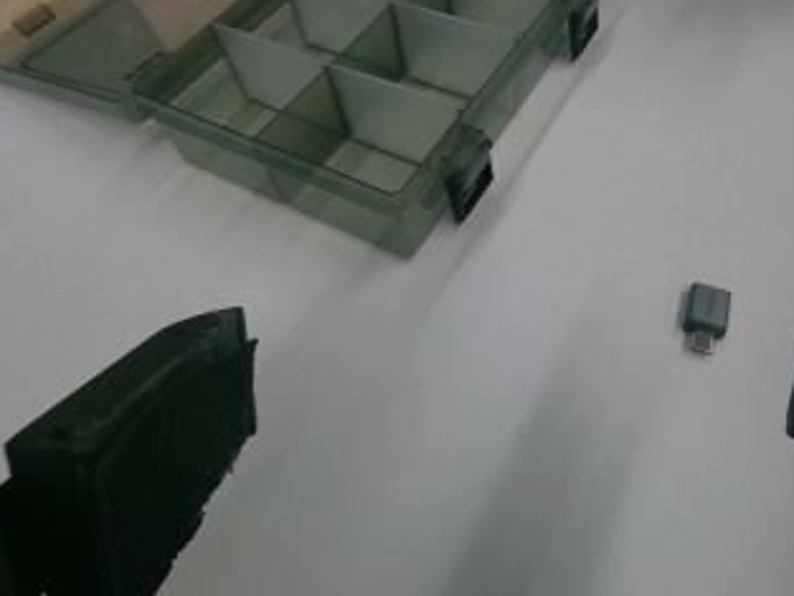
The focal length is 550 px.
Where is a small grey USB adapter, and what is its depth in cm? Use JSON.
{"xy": [709, 298], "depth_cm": 20.4}
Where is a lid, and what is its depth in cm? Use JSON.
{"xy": [82, 44], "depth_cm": 29.5}
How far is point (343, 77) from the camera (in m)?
0.224
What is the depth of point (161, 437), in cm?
6.3
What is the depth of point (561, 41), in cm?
27.7
